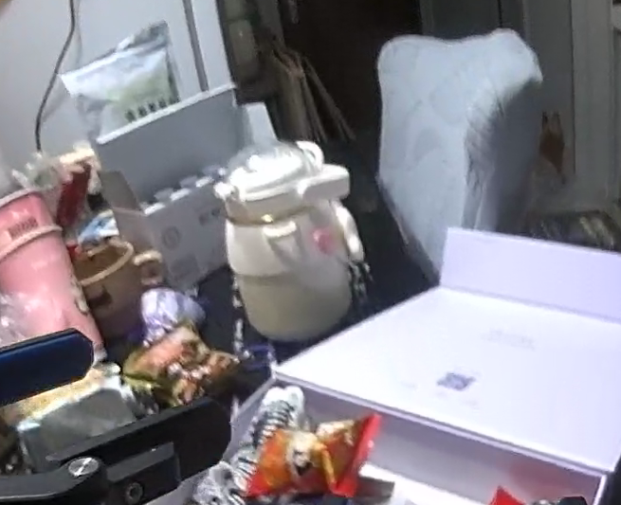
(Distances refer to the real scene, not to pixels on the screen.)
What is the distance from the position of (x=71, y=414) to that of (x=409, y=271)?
350 millimetres

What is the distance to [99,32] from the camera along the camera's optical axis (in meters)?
0.948

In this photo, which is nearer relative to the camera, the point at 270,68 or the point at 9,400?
the point at 9,400

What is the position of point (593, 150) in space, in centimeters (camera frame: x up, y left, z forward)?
(38.9, -95.9, 185.5)

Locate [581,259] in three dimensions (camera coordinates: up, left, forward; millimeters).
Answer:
(-1, -222, 447)

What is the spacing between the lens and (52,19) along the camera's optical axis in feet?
3.031

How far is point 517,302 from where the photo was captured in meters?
0.477

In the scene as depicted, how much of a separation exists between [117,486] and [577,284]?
425 mm

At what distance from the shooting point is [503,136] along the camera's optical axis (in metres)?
0.465

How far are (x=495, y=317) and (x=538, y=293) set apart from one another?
0.056 m

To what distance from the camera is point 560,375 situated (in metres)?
0.338

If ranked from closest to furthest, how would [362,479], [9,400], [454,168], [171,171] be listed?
[9,400] < [362,479] < [454,168] < [171,171]

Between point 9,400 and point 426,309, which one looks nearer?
point 9,400

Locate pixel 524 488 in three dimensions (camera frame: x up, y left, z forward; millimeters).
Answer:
(-125, -111, 276)

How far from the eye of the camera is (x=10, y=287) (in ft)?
1.589

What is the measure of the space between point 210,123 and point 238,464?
503 millimetres

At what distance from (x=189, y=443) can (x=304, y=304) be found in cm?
34.7

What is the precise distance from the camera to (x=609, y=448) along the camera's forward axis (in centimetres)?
25.5

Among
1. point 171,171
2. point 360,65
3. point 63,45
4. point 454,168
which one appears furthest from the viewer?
point 360,65

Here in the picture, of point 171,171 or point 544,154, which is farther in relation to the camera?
point 544,154

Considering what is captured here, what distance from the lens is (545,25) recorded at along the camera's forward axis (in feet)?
6.579

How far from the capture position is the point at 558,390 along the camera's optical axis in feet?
1.040

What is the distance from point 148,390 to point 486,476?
0.975ft
